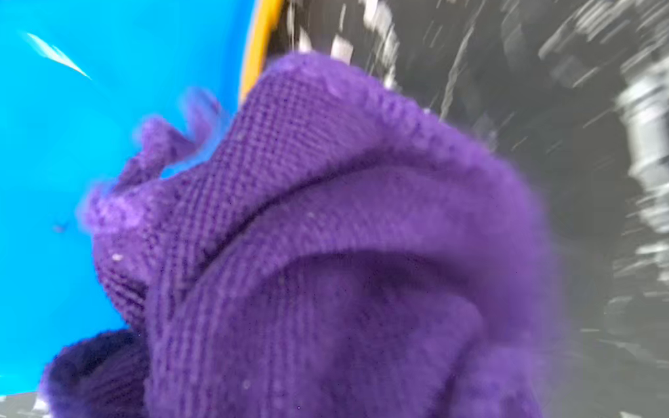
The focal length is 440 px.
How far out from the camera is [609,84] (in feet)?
0.668

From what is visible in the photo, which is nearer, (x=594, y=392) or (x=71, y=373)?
(x=71, y=373)

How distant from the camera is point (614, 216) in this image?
20.4 centimetres

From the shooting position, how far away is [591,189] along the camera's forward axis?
0.673 ft

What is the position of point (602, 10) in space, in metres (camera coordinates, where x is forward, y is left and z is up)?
(0.204, -0.114, 0.082)

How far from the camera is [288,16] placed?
22.2 cm

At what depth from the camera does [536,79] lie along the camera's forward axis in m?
0.207

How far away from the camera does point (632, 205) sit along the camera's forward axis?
0.667ft

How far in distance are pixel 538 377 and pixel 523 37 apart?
13.6cm

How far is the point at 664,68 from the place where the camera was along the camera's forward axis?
20.1cm

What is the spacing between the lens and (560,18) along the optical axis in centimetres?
20.6

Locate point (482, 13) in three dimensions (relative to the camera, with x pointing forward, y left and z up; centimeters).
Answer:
(21.0, -6.7, 8.6)

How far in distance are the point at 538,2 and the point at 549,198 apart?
82 millimetres

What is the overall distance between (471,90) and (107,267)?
0.602 ft

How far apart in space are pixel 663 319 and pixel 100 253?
0.214 m

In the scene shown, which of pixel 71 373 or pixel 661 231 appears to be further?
pixel 661 231

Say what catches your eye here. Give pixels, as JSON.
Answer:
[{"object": "cloth", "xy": [330, 295]}]
